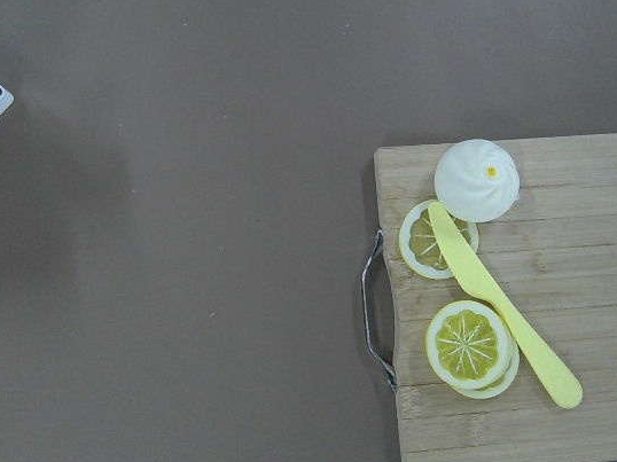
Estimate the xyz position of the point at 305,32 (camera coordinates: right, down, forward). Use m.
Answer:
(-0.002, -0.160, 0.426)

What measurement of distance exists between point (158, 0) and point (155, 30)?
0.026 m

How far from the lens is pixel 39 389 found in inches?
14.94

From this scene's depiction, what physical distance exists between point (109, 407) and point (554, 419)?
0.313 metres

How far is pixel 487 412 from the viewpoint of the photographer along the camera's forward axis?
1.227 feet

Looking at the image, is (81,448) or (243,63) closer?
(81,448)

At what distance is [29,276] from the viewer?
39.1 centimetres

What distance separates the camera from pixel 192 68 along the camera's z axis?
418 millimetres

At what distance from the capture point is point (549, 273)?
0.393 metres

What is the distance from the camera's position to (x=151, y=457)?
375 millimetres

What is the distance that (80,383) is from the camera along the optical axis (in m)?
0.381

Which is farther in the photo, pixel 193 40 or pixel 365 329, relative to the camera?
pixel 193 40

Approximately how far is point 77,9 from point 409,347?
1.200 feet

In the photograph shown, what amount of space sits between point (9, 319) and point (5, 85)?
0.584 ft

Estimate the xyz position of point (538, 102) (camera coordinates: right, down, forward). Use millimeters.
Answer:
(185, -104, 425)

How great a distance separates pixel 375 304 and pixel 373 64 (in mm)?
190

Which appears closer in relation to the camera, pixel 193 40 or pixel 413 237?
pixel 413 237

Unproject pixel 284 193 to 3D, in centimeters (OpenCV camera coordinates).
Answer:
(-1.8, -2.9, 40.6)

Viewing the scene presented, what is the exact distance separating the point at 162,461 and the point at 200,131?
0.240 meters

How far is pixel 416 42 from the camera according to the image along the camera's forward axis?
1.405 ft

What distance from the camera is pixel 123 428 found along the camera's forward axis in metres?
0.378
